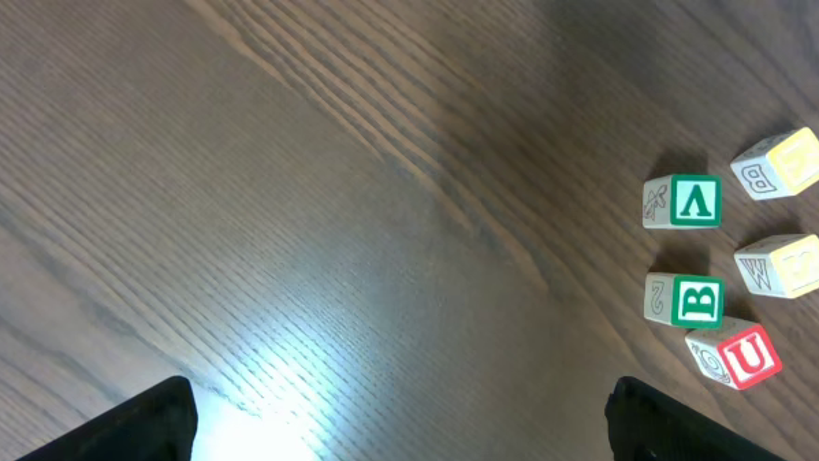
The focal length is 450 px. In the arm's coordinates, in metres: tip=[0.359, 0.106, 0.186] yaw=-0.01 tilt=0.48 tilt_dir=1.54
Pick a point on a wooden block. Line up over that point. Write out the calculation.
Wooden block: pixel (784, 163)
Where the gripper would land: (392, 305)
Error right in the picture ~ 0.229 m
Error up in the picture ~ 0.089 m
Picture right, in the arm's axes = (cos(yaw), sin(yaw)) = (cos(-0.01), sin(-0.01)) = (1.000, -0.010)
Picture up, in the arm's axes = (-sin(yaw), cos(yaw)) = (0.010, 1.000)
Move = error right * picture right + error up * picture up = 0.229 * (1.000, -0.010) + 0.089 * (0.010, 1.000) = (0.230, 0.087) m
Goal = tip + move = (0.359, 0.106) + (0.230, 0.087) = (0.589, 0.193) m
Distance to move = sqrt(0.230**2 + 0.087**2) = 0.246 m
Lined up before the move (within 0.02 m)? 0.246 >= 0.02, so no
